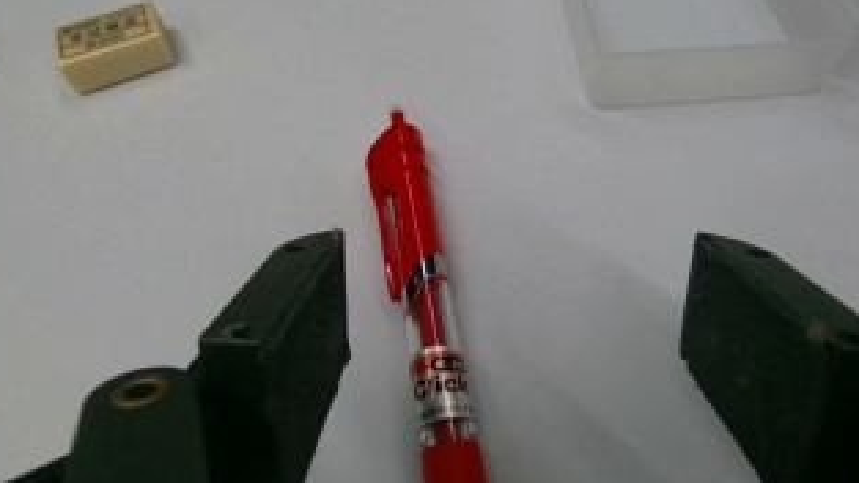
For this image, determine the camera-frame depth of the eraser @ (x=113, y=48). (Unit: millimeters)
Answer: 187mm
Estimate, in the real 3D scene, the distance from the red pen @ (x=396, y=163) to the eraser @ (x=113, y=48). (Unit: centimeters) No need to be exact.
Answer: 11cm
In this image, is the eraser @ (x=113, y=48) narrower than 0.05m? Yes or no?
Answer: Yes
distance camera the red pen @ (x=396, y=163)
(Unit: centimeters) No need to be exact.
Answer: 15cm
